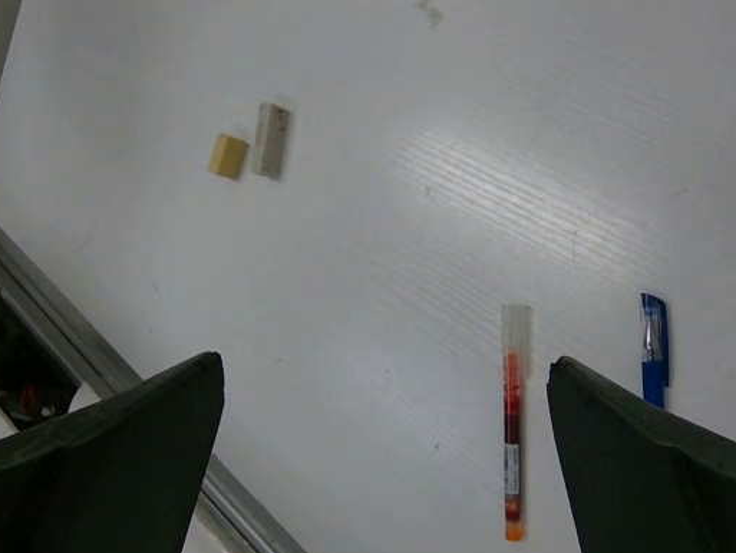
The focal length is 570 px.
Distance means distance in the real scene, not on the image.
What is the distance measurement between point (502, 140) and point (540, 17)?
0.07 metres

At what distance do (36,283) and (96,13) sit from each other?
297 mm

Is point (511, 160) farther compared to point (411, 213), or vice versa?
point (411, 213)

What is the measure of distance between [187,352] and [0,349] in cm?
25.4

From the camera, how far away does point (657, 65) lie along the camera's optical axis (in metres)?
0.30

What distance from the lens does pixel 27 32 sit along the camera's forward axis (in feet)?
2.24

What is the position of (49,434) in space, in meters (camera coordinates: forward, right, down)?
(0.093, -0.052, 0.026)

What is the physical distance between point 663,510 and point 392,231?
1.039 ft

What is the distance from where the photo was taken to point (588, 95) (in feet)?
1.04

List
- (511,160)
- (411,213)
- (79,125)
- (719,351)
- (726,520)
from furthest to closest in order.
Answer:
(79,125) > (411,213) > (511,160) > (719,351) > (726,520)

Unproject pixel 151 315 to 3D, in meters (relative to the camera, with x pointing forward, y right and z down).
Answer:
(0.533, -0.200, 0.036)

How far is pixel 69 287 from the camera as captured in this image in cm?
61.4

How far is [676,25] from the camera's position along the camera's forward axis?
0.29 metres

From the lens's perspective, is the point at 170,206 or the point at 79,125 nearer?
the point at 170,206

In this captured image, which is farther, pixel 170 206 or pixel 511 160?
pixel 170 206

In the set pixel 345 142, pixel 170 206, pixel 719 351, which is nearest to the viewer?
pixel 719 351

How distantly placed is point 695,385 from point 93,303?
543 mm

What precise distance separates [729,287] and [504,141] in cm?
15.2

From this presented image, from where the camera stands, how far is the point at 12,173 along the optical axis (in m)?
0.69

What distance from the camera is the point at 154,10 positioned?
549 millimetres

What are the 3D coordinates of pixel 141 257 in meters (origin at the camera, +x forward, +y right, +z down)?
(0.545, -0.213, -0.017)

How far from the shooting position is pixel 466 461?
1.145ft

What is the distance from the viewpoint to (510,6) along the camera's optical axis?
1.139 feet
